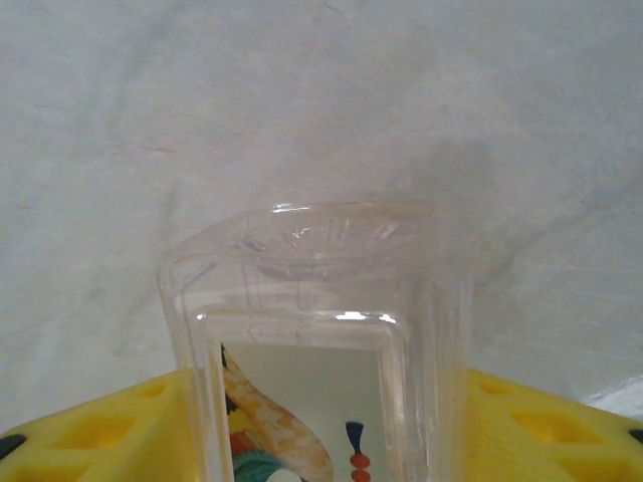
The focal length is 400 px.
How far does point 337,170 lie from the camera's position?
0.511 ft

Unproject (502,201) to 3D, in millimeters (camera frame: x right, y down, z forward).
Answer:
(66, -15, 140)

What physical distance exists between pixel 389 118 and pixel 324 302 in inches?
3.02

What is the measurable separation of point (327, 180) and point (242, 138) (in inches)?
1.60

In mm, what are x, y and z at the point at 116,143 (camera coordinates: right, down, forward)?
(-94, -47, 185)

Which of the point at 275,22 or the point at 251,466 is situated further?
the point at 275,22

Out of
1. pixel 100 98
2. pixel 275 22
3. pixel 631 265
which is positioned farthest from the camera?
pixel 100 98

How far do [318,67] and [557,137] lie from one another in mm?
88

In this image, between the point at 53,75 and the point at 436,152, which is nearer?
the point at 436,152

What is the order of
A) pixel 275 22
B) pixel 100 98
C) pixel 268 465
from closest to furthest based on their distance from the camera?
pixel 268 465, pixel 275 22, pixel 100 98

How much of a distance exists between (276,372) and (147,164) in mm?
142

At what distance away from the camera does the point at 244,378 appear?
0.247ft

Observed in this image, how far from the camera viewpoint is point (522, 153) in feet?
0.45

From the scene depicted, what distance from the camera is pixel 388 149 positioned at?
0.15 metres

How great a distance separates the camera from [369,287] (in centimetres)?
15.8

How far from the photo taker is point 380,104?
14.7 centimetres

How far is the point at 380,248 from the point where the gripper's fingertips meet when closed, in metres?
0.07

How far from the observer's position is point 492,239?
0.14 metres

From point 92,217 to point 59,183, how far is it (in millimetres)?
26

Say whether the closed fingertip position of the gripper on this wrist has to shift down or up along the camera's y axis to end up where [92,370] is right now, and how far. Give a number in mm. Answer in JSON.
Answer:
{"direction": "down", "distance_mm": 35}

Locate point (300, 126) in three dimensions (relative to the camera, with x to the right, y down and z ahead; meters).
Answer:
(-0.006, -0.046, 0.157)

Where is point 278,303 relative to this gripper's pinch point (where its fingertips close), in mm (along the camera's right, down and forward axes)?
(-18, -9, 77)

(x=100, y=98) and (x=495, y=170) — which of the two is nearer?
(x=495, y=170)

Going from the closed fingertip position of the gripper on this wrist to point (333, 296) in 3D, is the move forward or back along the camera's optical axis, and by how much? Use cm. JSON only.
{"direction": "forward", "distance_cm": 7.0}

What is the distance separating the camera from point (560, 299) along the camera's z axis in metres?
0.14

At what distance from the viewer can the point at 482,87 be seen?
0.14 m

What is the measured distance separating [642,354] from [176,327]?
189 mm
